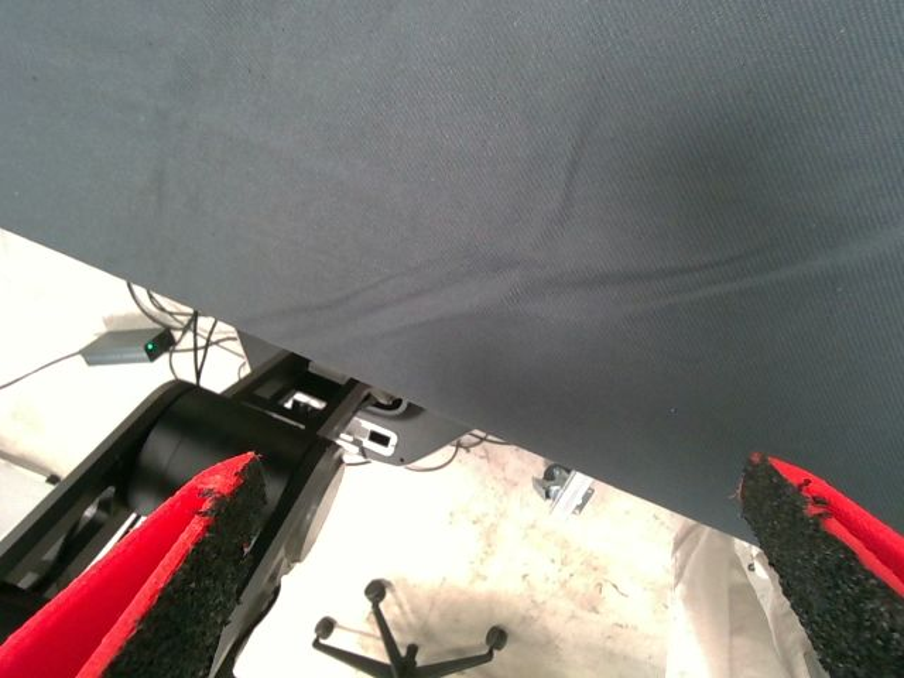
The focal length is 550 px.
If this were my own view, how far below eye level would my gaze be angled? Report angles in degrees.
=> 58 degrees.
